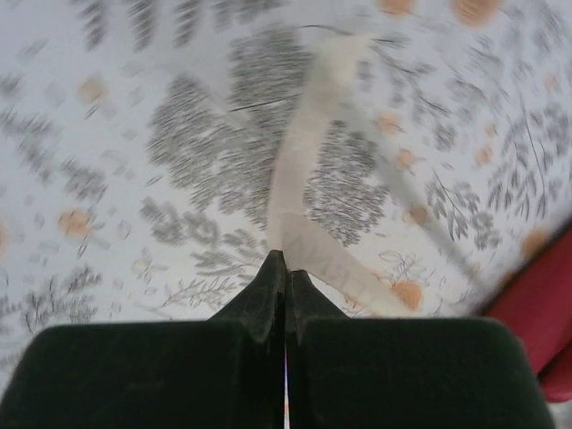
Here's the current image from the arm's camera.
From the surface at x=507, y=104 to the surface at x=93, y=313 it is 299 millimeters.
From the surface at x=198, y=130 to the surface at x=530, y=141 it is 243 millimeters.
From the surface at x=340, y=205 to the surface at x=235, y=89 it is 98 millimeters.
The surface at x=416, y=251 is at a depth of 270 millimeters.
The range from the camera to the surface at x=507, y=104 is 246 millimeters.
